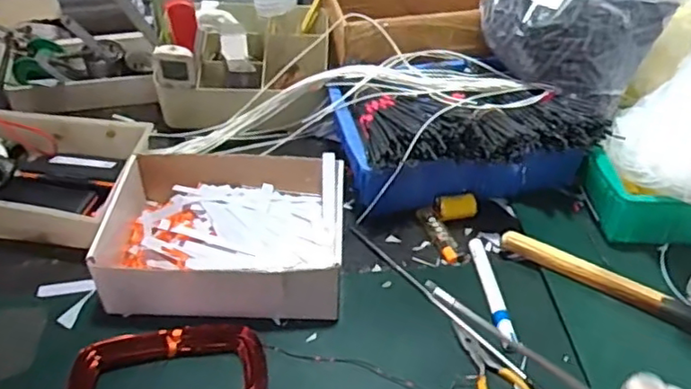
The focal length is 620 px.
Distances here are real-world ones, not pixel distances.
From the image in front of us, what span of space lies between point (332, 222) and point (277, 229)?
0.206 ft

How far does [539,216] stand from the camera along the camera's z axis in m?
0.77

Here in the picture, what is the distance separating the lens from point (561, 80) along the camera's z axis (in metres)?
0.76

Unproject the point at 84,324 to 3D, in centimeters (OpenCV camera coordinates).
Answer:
(-27.4, 13.7, 64.8)

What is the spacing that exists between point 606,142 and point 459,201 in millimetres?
191

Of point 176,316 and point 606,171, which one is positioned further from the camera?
point 606,171

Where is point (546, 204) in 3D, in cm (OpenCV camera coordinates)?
(25.9, 1.3, 79.7)

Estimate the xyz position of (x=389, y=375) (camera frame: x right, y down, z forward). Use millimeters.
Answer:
(44, 181, 611)

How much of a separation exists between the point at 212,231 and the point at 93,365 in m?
0.18

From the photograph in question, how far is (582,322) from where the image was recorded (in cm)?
63.8

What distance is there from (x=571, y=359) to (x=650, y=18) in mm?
415

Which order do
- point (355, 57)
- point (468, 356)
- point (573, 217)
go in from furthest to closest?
point (355, 57), point (573, 217), point (468, 356)

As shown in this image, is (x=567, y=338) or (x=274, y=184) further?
(x=274, y=184)

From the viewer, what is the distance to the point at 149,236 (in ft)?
2.26

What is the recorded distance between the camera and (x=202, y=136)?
2.797 ft

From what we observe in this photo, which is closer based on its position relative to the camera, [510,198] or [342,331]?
[342,331]

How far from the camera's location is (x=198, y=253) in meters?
0.66

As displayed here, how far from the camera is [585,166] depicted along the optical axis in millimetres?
795

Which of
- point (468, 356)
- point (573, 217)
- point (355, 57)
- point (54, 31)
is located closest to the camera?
point (468, 356)

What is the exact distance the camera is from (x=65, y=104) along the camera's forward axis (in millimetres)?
933

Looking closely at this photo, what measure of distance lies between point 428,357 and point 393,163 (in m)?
0.21

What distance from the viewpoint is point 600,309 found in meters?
0.65

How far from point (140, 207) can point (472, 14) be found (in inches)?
20.81
